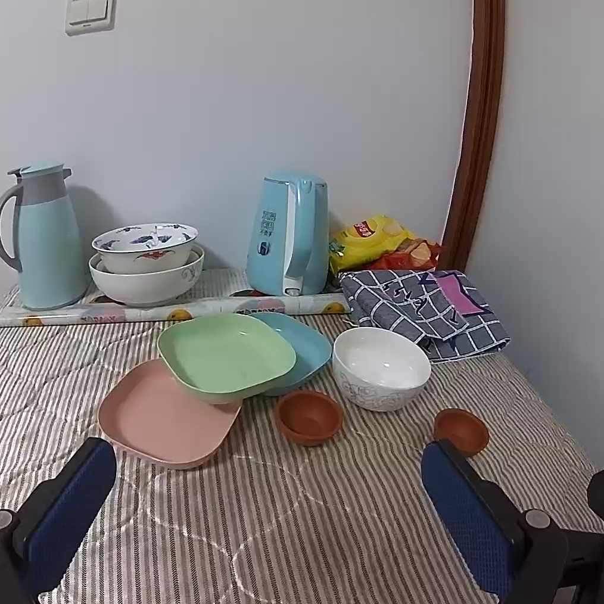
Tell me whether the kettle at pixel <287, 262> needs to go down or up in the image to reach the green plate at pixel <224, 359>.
Down
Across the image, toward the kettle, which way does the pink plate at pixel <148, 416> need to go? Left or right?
Right
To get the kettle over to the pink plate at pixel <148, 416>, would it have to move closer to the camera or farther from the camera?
Closer
